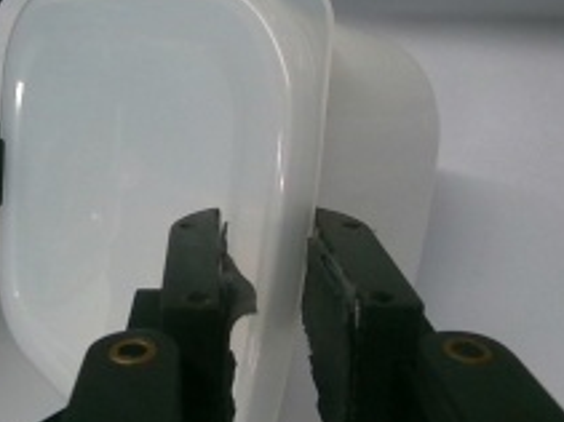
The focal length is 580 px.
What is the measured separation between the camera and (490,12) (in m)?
0.198

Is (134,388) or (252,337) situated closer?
(134,388)

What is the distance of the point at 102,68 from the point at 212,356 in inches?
4.13

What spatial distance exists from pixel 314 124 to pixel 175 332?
1.58 inches

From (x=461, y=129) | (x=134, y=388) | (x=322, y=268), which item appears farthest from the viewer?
(x=461, y=129)

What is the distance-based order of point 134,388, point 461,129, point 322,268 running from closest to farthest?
point 134,388 → point 322,268 → point 461,129

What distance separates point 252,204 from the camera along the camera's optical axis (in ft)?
0.315

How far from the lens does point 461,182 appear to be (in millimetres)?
180

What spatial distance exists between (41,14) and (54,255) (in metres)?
0.073

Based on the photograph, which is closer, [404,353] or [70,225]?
[404,353]

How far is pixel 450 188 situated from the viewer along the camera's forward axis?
0.594 feet

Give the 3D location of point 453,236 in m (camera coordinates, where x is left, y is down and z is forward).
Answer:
(-0.049, 0.007, 0.174)

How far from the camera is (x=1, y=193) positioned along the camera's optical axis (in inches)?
7.37

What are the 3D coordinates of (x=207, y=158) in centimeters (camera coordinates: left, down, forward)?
(1.4, -1.0, 10.9)

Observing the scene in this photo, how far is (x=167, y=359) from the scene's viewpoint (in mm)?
65

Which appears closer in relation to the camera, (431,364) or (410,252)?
(431,364)

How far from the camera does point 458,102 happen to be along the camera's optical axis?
0.191 metres

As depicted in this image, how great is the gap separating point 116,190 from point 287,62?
0.073m

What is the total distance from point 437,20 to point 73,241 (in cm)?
14.3

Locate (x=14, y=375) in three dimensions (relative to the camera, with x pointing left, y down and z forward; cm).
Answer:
(12.5, 7.7, 25.8)

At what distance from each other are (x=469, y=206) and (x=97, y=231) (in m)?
0.106

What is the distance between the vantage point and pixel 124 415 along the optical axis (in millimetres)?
56

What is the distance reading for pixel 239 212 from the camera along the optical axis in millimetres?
99
